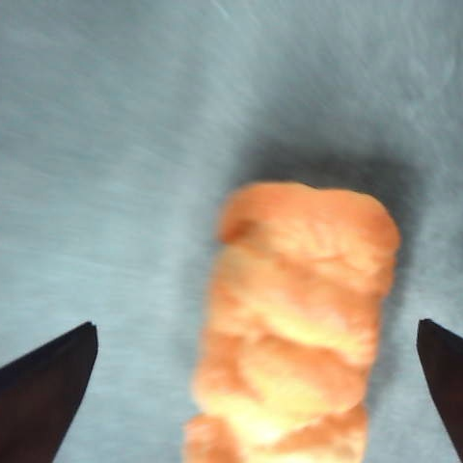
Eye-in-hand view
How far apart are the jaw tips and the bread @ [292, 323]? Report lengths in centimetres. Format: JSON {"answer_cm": 1.0}
